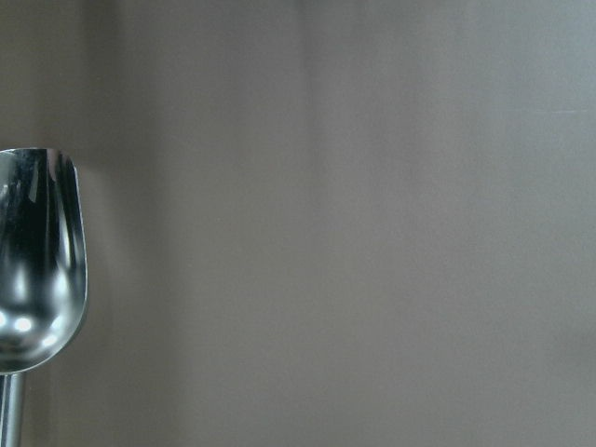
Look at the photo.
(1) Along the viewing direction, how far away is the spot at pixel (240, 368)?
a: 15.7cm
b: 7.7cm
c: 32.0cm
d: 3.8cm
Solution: c
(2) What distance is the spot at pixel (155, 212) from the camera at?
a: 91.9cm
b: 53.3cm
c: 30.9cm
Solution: c
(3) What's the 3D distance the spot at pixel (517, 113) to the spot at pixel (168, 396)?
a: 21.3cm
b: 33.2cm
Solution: b
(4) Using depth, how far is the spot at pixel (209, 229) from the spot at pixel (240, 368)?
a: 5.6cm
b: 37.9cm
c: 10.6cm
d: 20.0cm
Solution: c
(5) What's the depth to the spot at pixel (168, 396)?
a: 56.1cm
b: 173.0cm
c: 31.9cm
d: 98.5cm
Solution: c
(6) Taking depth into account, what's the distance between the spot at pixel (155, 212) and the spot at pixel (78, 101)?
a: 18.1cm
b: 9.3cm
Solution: b
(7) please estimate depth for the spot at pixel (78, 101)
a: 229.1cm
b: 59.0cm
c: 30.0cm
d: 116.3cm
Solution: c
